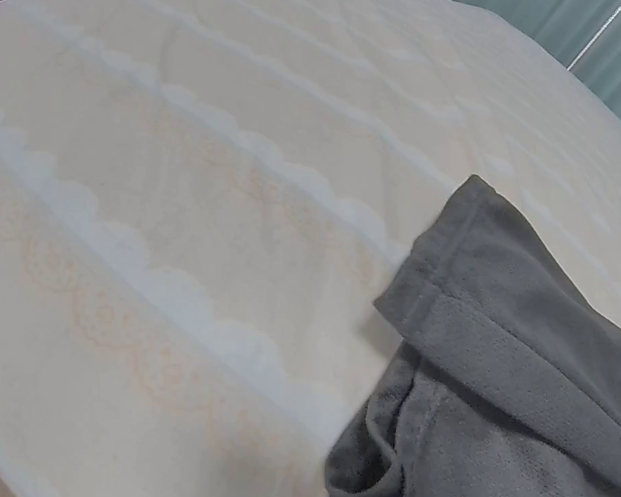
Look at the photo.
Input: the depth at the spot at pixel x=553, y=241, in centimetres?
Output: I'd say 20.8 centimetres.
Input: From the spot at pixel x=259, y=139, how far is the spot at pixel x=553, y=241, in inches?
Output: It comes to 7.6 inches.
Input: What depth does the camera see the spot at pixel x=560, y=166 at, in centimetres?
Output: It's roughly 30.4 centimetres from the lens.
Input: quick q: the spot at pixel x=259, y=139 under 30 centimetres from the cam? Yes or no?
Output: yes
